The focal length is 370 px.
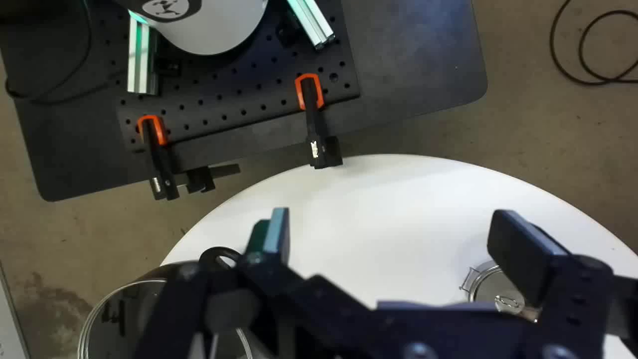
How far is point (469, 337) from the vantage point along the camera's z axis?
87 millimetres

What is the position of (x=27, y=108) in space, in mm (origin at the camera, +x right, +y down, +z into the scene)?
(-410, -100, 514)

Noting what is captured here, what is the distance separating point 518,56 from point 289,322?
1.35m

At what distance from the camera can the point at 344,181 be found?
0.55 meters

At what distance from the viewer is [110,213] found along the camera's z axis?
4.929 ft

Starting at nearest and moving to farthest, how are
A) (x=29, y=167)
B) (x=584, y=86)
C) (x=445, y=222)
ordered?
1. (x=445, y=222)
2. (x=584, y=86)
3. (x=29, y=167)

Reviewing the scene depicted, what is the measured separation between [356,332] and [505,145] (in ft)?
4.27

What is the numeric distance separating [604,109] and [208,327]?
4.733ft

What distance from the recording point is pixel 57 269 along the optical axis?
5.218 ft

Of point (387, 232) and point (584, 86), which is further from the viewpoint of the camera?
point (584, 86)

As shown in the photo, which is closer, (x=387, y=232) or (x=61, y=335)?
(x=387, y=232)

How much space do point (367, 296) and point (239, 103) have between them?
0.34 meters

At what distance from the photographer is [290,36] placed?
0.42 metres

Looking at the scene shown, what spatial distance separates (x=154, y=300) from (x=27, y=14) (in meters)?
0.44

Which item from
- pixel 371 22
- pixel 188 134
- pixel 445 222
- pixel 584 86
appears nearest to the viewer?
pixel 371 22

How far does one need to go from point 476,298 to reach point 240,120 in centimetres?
39.3

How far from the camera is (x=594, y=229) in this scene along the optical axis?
1.620 ft

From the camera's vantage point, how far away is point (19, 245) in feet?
5.29

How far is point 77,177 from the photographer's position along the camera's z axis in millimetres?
511

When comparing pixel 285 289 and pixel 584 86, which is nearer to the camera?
pixel 285 289

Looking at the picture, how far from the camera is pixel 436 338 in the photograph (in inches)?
3.36

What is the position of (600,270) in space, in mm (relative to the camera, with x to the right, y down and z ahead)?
(86, 28, 111)

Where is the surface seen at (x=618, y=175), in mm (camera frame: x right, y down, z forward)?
(957, -13, 1172)
